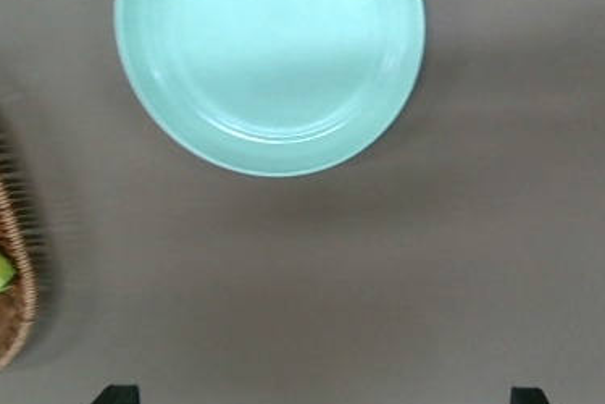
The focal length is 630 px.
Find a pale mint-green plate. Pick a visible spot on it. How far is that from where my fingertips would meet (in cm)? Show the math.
Where the fingertips would meet: at (327, 400), depth ≈ 16.4 cm
Pale mint-green plate: at (270, 20), depth ≈ 42.0 cm
Forward = object depth - fingertip depth = 42.0 - 16.4 = 25.6 cm
Right of the fingertips ≈ -5.4 cm
Down from the fingertips ≈ -15.9 cm
Distance = √(forward² + right² + down²) = √(25.6² + (-5.4)² + (-15.9)²) = 30.6 cm
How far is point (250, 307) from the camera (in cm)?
49.9
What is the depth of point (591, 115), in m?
0.453
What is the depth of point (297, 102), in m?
0.438
